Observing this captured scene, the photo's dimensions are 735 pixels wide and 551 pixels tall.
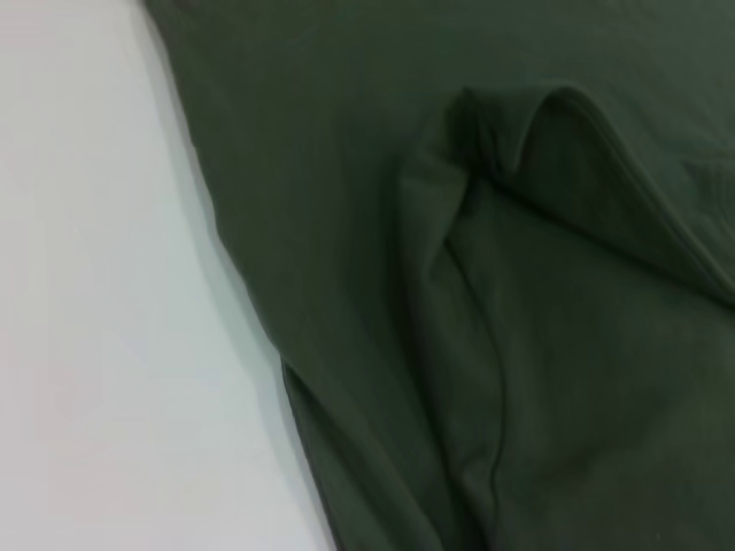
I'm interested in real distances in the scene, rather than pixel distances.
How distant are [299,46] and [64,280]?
0.15 metres

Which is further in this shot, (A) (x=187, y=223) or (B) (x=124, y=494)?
(A) (x=187, y=223)

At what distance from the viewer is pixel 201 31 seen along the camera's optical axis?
29.4 cm

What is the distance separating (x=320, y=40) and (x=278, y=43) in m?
0.02

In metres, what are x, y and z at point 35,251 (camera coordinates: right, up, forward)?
(-0.100, 0.009, 0.219)

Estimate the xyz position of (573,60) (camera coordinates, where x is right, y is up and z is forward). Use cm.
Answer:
(11.3, 11.6, 37.3)

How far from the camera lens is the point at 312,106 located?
11.62 inches

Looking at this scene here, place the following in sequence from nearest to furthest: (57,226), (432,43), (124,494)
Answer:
(124,494) < (57,226) < (432,43)

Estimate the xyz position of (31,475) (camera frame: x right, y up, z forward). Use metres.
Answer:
(-0.085, -0.051, 0.183)

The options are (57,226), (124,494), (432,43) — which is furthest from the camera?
(432,43)

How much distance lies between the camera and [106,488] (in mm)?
187

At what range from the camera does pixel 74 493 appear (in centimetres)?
18.4

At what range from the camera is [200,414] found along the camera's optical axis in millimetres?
205

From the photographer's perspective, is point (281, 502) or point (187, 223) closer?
point (281, 502)

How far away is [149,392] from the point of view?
205 mm

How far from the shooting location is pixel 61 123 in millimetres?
249

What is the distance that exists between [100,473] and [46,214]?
0.09 metres

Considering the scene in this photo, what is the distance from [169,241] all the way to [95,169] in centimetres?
3.8

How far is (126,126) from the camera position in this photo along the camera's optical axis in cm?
25.7

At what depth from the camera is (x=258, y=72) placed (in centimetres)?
29.4

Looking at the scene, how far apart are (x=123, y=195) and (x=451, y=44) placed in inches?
7.33

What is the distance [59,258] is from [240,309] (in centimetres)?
5.8
